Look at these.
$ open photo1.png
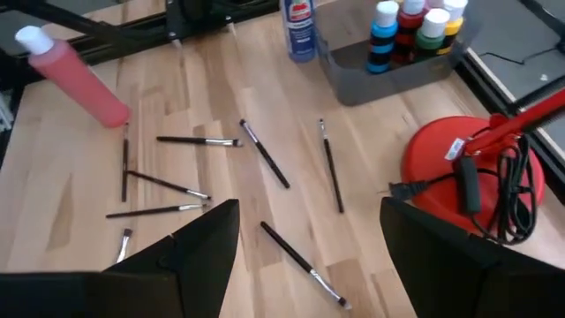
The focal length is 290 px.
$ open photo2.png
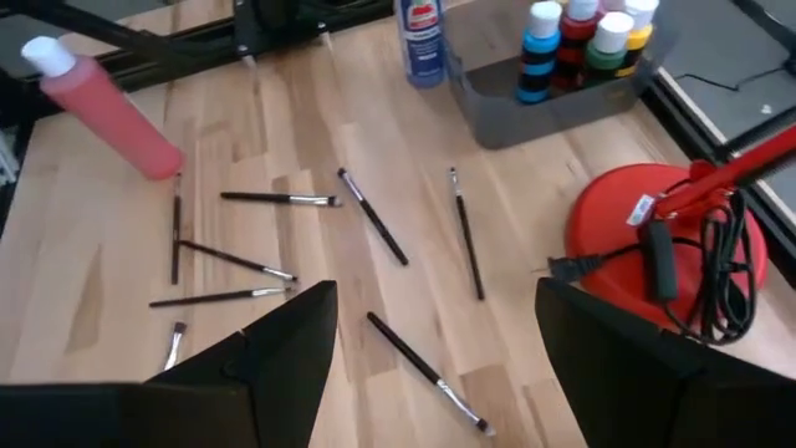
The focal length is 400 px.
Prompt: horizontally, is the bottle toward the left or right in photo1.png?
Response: Left.

